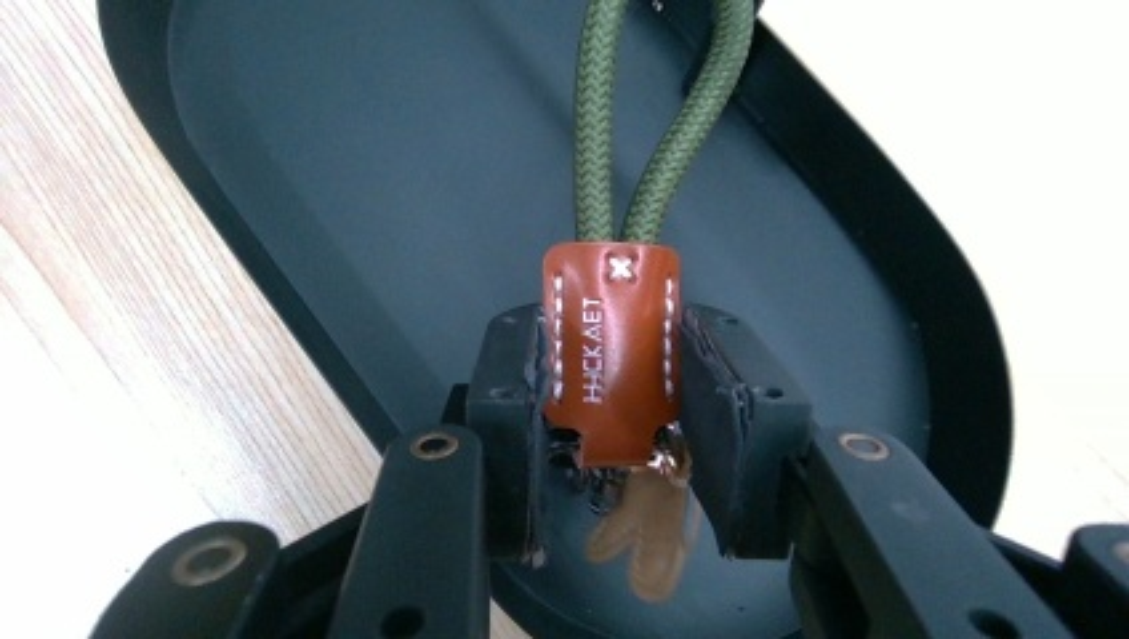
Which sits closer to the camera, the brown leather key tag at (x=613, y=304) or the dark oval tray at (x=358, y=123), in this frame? It looks like the brown leather key tag is nearer.
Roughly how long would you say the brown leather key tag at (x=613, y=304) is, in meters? Roughly 0.033 m at its longest.
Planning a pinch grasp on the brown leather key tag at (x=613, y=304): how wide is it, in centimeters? That'd be about 2.0 cm.
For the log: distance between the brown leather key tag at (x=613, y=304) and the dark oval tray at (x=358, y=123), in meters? Around 0.136 m.
